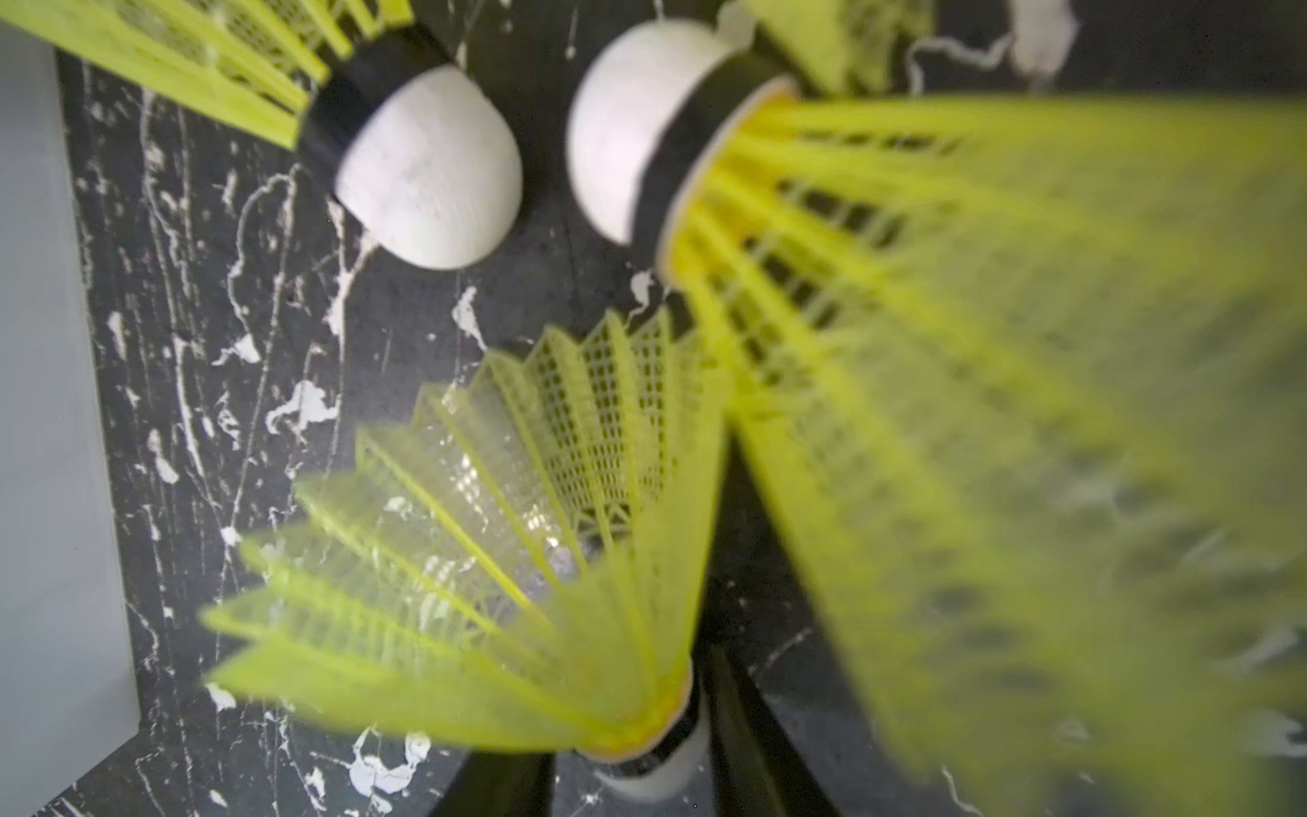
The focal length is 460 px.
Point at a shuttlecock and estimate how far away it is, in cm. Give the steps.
Position in the image: (1082, 597)
Opposite edges: (937, 99), (937, 769)
Size in the image = 769 − 99 = 670 px
Real size ≈ 11.4 cm
Depth = focal length × real size / size in the image = 460 × 11.4 / 670 = 7.8 cm
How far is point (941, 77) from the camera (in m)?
0.06
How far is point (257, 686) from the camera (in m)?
0.13
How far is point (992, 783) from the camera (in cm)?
9.1
